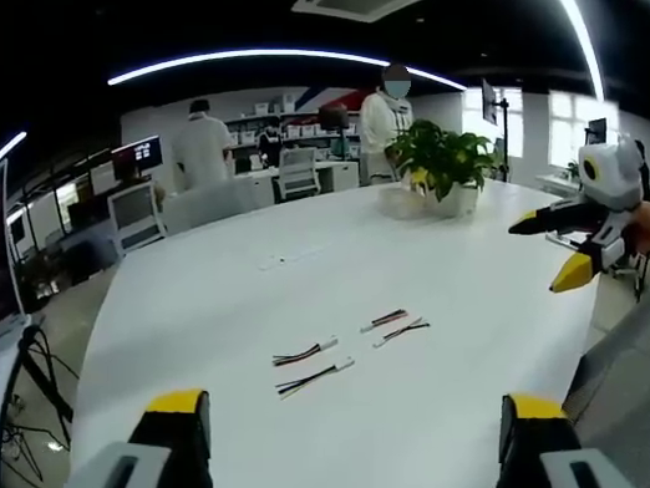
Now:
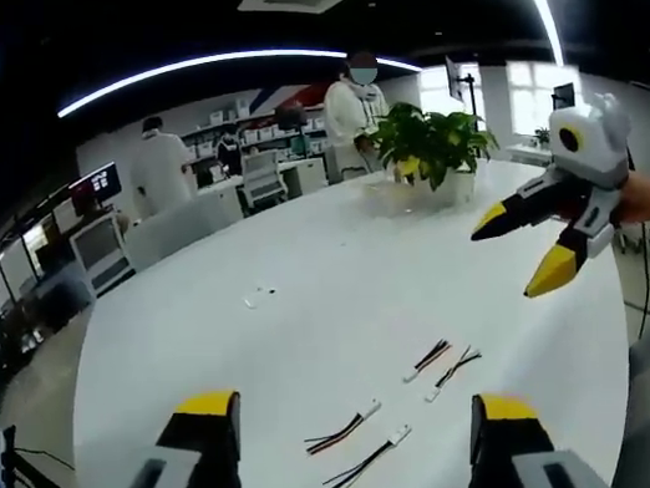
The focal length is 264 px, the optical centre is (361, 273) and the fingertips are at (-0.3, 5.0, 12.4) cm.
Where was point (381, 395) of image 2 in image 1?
[339, 335]
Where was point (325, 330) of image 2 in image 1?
[315, 291]
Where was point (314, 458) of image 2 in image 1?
[275, 368]
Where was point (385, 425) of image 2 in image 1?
[336, 355]
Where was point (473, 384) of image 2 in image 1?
[415, 343]
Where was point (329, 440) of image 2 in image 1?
[291, 358]
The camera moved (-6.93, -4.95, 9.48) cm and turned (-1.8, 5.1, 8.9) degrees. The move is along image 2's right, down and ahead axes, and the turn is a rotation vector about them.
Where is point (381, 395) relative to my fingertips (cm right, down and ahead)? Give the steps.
Same point in image 1: (339, 335)
Lens distortion: too large to triangulate
Estimated depth ≈ 26.4 cm
Right of the camera ≈ 2.1 cm
Down from the camera ≈ 13.3 cm
Offset = (right, down, depth) - fingertips = (2.1, 13.3, 26.4) - (-0.3, 5.0, 12.4) = (2.4, 8.3, 14.0) cm
Would the fingertips close on that exact spot? no
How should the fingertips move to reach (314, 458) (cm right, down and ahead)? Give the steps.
Same point in image 1: (275, 368)
Lens distortion: too large to triangulate
Estimated depth ≈ 20.5 cm
Right of the camera ≈ -4.6 cm
Down from the camera ≈ 17.9 cm
Offset = (right, down, depth) - fingertips = (-4.6, 17.9, 20.5) - (-0.3, 5.0, 12.4) = (-4.3, 12.9, 8.1) cm
Would the fingertips close on that exact spot? no
